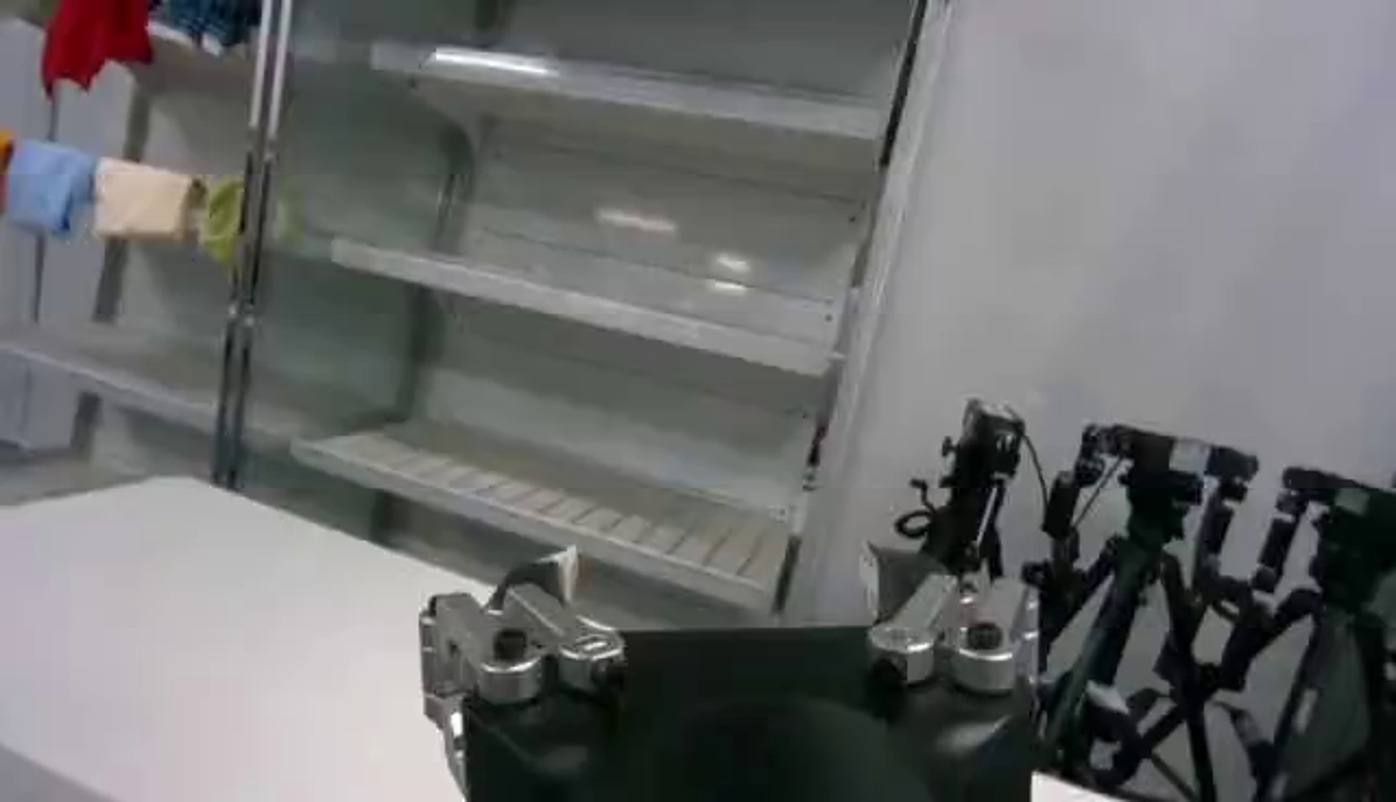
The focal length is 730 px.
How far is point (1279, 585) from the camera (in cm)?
128.9
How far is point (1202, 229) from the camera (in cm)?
139.9
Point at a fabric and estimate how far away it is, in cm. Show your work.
Position in the image: (147, 197)
Endpoints: (145, 236), (149, 166)
Size in pixels = √((149 − 145)² + (236 − 166)²) = 70 px
Actual size ≈ 13.6 cm
Distance = focal length × actual size / size in pixels = 730 × 13.6 / 70 = 141.8 cm
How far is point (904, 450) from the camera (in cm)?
152.0
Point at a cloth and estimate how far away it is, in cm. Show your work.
Position in the image: (51, 173)
Endpoints: (38, 232), (59, 147)
Size in pixels = √((59 − 38)² + (232 − 147)²) = 88 px
Actual size ≈ 17.3 cm
Distance = focal length × actual size / size in pixels = 730 × 17.3 / 88 = 143.5 cm
